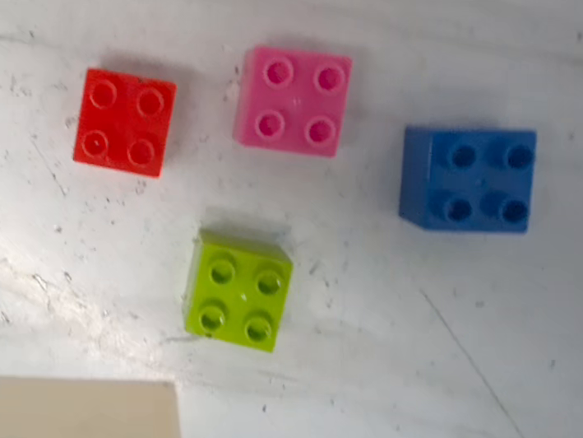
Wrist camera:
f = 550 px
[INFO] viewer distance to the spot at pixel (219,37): 204 millimeters
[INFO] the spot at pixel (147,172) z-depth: 192 millimeters
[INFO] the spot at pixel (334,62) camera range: 196 millimeters
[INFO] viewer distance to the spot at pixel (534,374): 252 millimeters
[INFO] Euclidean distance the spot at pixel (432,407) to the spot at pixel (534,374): 37 millimeters
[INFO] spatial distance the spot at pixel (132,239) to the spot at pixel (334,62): 92 millimeters
